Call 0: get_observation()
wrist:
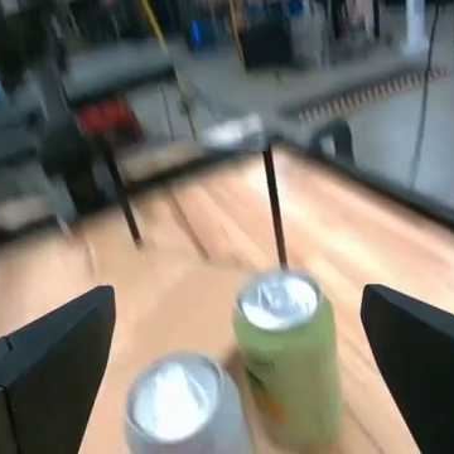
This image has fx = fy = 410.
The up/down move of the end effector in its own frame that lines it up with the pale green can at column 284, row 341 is 8.9 cm down.
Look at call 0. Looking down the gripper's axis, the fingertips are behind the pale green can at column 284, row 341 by 10.4 cm.
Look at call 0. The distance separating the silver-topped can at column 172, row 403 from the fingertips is 12.4 cm.
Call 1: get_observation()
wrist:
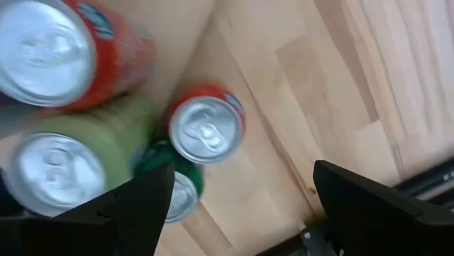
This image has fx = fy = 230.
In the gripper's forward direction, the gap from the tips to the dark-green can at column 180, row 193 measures 5.9 cm.
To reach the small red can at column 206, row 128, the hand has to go left.
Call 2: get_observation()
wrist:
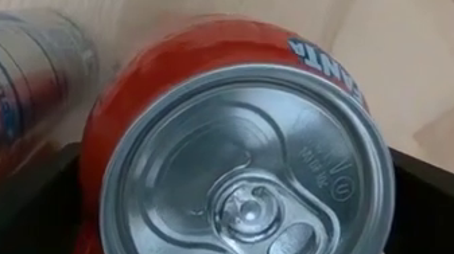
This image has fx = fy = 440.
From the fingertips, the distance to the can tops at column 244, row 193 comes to 2.5 cm.
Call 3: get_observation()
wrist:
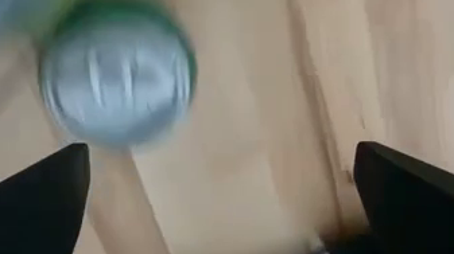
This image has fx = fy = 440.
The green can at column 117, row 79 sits 6.6 cm from the gripper's fingertips.
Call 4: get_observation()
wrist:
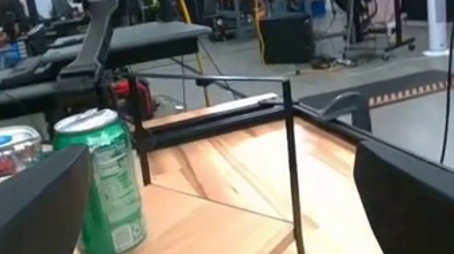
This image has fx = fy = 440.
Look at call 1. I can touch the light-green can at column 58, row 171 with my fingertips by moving 10.3 cm left, 1.0 cm down and 1.3 cm forward.
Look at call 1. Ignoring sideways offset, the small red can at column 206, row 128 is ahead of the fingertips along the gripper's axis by 6.6 cm.
